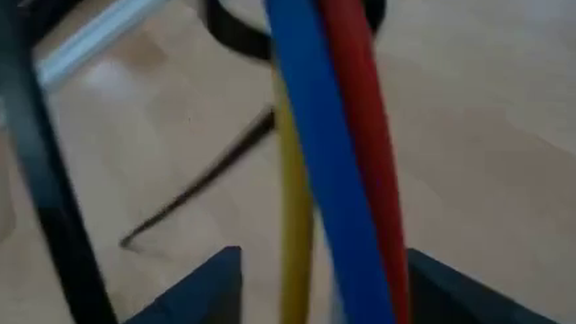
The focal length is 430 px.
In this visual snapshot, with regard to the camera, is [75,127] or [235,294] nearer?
[235,294]

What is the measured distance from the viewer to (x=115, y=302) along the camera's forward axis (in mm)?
240

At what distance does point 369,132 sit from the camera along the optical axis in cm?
6.1

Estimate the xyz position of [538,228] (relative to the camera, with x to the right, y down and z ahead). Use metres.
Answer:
(0.096, 0.025, 0.167)

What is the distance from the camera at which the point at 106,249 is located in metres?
0.27

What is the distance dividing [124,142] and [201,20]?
12.5cm

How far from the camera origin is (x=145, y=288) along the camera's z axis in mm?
235

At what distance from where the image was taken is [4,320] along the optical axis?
27.4cm

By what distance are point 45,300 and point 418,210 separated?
23.7cm

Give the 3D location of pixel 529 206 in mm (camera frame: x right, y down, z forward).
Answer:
(95, 18, 173)

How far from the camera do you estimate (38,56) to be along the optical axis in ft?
1.67

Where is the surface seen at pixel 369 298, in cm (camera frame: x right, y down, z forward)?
(1.1, 1.9, 5.8)

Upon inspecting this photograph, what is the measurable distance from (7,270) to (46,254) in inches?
1.63

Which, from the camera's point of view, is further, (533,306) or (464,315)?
(533,306)

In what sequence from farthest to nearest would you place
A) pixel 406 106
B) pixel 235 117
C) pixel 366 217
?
pixel 235 117 → pixel 406 106 → pixel 366 217

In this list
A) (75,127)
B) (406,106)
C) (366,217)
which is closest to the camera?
(366,217)

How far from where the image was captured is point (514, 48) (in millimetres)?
219

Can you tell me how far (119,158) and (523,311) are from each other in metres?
0.30

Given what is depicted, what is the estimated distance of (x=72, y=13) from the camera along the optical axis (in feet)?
1.75

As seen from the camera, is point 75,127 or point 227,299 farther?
point 75,127

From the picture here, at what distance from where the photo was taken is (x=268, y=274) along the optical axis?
0.21 metres

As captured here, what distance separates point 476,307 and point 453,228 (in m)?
0.12

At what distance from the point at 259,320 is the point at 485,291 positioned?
5.36 inches
